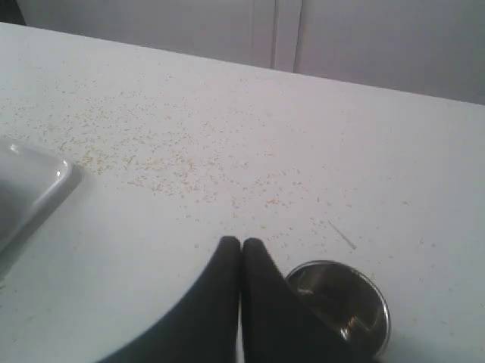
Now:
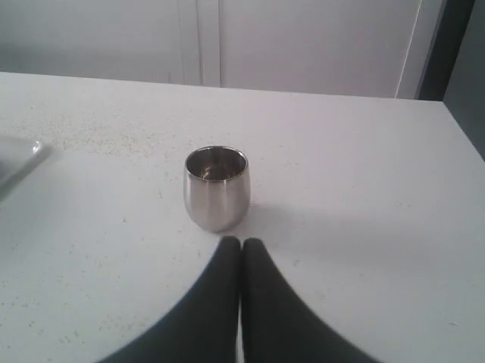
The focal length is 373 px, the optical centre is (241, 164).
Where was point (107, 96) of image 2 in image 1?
[159, 80]
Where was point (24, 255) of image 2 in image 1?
out of view
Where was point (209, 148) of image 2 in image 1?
[317, 260]
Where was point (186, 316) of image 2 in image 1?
on the gripper
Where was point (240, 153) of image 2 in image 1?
[374, 284]
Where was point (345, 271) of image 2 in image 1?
out of view
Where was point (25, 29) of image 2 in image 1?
out of view
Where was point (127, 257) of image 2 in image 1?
out of view
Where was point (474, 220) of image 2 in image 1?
out of view
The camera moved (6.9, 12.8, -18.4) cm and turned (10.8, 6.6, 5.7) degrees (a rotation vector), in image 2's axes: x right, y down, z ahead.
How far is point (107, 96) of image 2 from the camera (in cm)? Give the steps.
Same point in image 1: (159, 80)
Lens distortion: small
With the camera's turn undone = (159, 80) rotated by (-10.8, -6.6, -5.7) degrees = (110, 161)
Disparity in y = 161 - 96 = 65 px
Pixels from centre = 161 - 164 = -3 px
Depth = (focal length * move down - pixels from centre * move ahead) / disparity = (373 * 12.8 - (-3) * (-18.4)) / 65 = (4774.4 - 55.2) / 65 = 4719.2 / 65 = 72.6 cm
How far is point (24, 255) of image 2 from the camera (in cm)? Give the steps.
Same point in image 1: out of view, so can't triangulate
Depth ~ 40.0 cm
